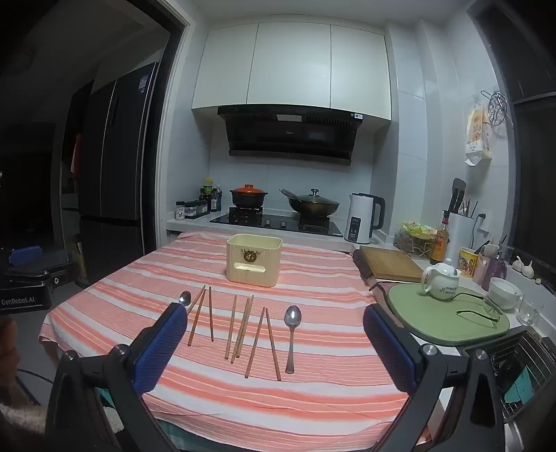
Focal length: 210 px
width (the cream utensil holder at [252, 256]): 16.2 cm
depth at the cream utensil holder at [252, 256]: 62.5 cm
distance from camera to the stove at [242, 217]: 131.6 cm
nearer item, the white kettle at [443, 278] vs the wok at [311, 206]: the white kettle
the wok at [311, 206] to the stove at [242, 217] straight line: 43.5 cm
